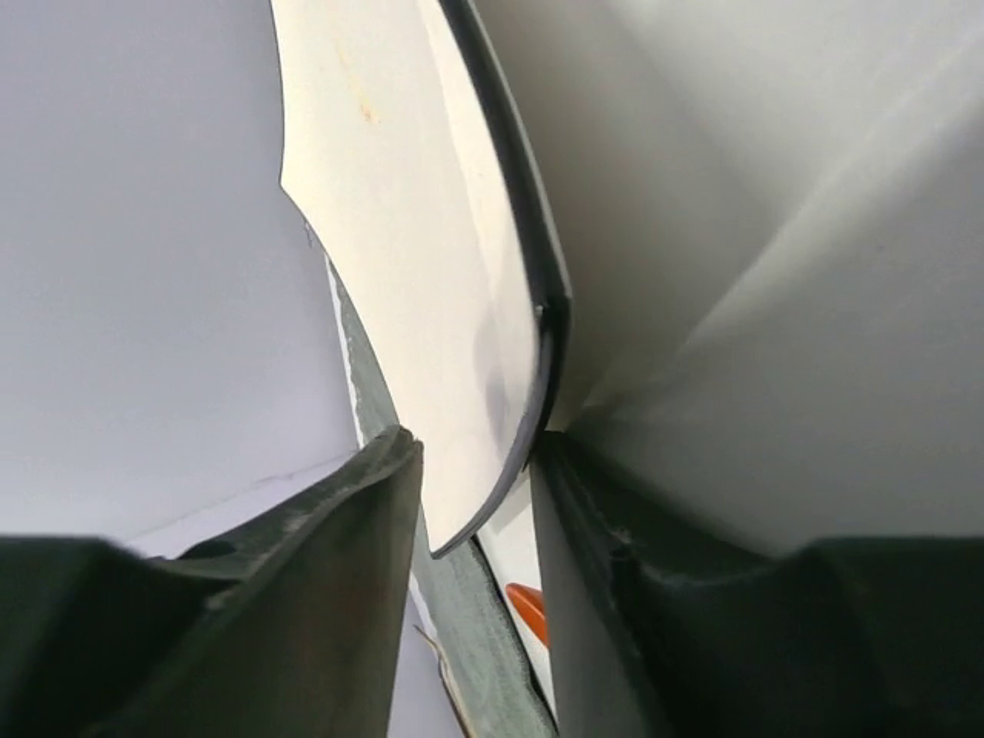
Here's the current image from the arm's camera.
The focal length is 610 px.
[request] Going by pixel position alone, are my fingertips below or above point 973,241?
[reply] below
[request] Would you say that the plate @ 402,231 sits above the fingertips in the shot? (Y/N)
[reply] Y
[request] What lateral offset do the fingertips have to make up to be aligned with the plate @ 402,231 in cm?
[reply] 2.1 to the left
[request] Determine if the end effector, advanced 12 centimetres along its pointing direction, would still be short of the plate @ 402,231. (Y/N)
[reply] N
